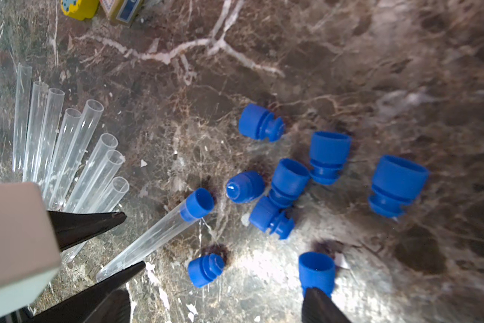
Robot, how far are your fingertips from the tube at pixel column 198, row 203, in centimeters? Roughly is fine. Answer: Distance is 6 cm.
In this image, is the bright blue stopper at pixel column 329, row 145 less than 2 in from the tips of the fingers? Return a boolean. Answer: false
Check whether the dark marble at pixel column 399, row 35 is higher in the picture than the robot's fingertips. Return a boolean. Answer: True.
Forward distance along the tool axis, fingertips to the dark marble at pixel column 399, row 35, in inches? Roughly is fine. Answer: The dark marble at pixel column 399, row 35 is 2 in ahead.
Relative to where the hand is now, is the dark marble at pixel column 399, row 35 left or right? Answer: right
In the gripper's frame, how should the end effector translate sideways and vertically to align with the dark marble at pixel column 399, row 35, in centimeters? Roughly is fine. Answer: Shift 7 cm right and 8 cm up.
